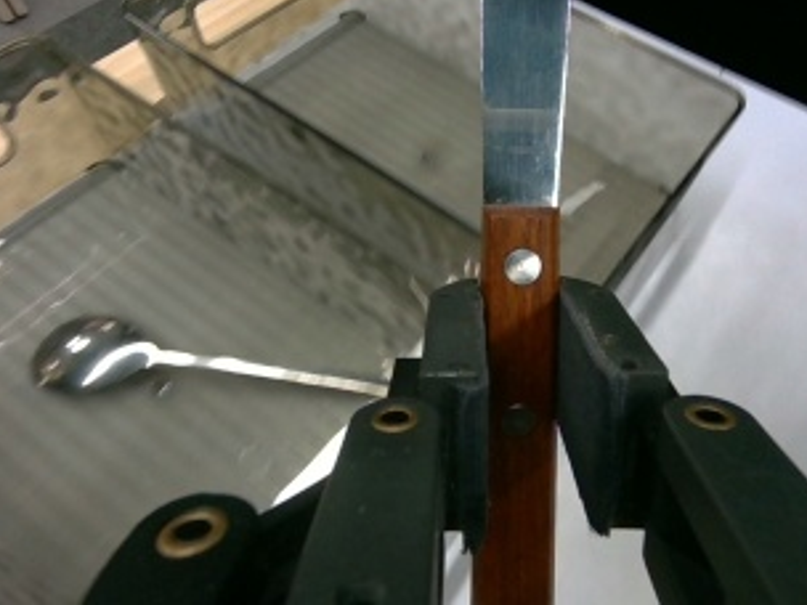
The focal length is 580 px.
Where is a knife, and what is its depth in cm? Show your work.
Pixel: (518, 298)
Opposite edges: (481, 285), (558, 287)
Size in the image = √((558 − 481)² + (287 − 285)²) = 77 px
True size ≈ 1.2 cm
Depth = focal length × true size ÷ size in the image = 580 × 1.2 ÷ 77 = 9.0 cm
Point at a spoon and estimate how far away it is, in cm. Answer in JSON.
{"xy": [107, 356], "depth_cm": 24.9}
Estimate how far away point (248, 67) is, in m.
0.354
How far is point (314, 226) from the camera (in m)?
0.226
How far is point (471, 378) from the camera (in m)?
0.072
